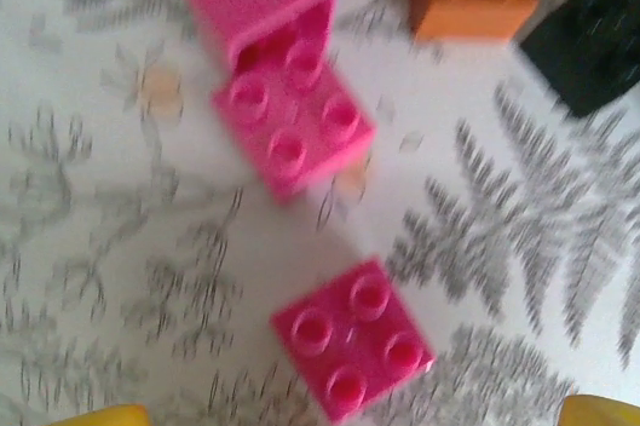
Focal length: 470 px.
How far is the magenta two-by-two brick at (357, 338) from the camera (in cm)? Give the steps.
Actual size ≈ 3.0 cm
Edge pixels: (300, 372), (406, 310)
Apparent size = √((406 - 300)² + (372 - 310)²) = 123 px
Depth = focal length × actual size / apparent size = 470 × 3.0 / 123 = 11.5 cm
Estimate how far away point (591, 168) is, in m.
0.150
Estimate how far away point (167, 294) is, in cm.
13.1
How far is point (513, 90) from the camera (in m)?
0.148
